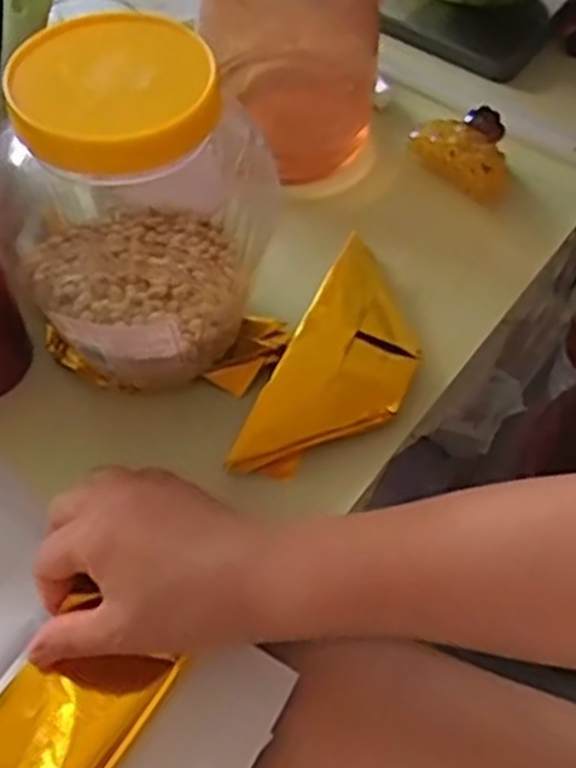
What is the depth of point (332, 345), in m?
0.52
